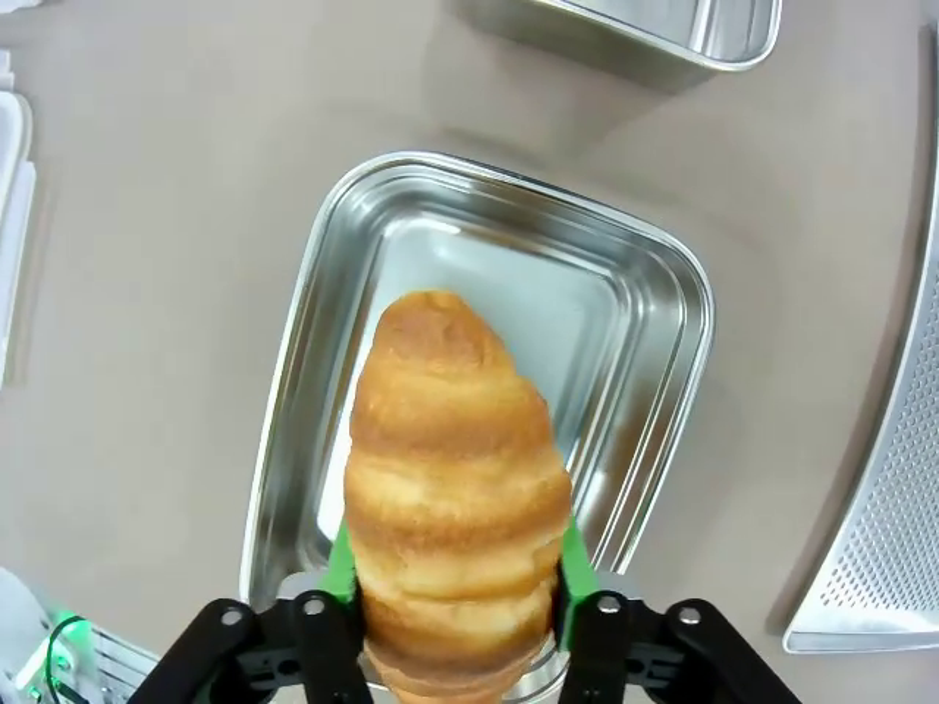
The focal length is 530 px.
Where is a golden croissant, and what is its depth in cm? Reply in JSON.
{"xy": [457, 486], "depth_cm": 10.1}
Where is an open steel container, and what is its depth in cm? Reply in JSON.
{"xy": [668, 368], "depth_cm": 17.1}
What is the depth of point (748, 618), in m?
0.245
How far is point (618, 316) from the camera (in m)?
0.205
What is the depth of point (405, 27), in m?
0.184
